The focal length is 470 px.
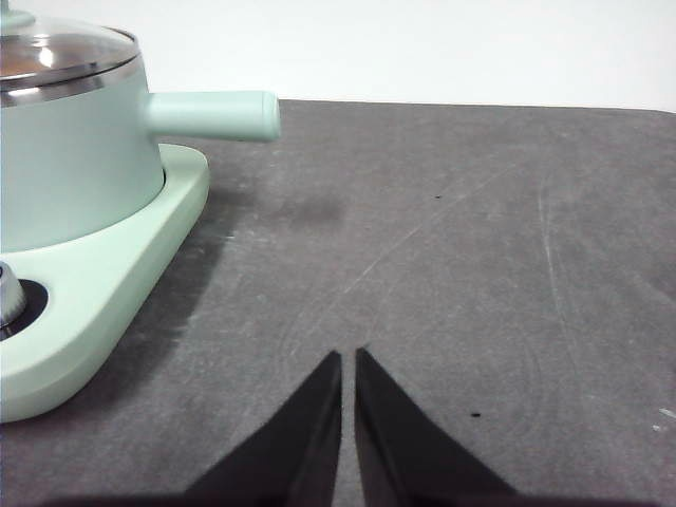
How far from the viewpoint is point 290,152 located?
53.0 centimetres

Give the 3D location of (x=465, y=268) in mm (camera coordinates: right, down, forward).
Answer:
(89, 13, 355)

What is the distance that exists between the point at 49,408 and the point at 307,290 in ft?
0.532

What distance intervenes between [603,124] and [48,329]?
664mm

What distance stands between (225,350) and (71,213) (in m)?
0.116

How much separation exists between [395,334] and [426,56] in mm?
494

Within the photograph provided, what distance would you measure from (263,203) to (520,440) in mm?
288

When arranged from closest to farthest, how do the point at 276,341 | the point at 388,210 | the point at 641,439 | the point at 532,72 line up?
the point at 641,439
the point at 276,341
the point at 388,210
the point at 532,72

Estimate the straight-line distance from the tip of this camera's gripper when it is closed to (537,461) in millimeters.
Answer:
154

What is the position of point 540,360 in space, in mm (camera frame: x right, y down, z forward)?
(114, 64, 281)

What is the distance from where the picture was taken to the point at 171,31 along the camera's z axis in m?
0.659

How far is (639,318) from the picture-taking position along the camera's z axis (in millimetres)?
314

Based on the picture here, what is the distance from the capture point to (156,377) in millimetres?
264

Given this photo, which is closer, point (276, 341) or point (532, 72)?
point (276, 341)

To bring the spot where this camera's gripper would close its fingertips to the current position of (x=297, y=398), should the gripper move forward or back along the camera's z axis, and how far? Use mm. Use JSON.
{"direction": "back", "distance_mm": 29}

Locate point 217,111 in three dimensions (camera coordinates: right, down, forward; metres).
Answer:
(-0.079, -0.086, 0.293)

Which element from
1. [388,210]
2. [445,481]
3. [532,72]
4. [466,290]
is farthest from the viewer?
[532,72]

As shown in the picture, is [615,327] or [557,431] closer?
[557,431]

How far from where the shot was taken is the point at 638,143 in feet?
1.893

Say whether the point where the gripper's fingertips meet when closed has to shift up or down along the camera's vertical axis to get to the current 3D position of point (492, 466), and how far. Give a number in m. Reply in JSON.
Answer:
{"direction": "down", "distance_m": 0.071}

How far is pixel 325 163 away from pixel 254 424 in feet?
1.069

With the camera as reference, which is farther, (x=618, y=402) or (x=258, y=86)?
(x=258, y=86)

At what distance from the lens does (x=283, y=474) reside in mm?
70

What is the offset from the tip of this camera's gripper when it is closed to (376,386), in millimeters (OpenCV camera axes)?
(5, -2, -24)

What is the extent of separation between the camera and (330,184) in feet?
1.537

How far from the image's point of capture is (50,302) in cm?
23.1

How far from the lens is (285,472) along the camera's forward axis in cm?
7.1
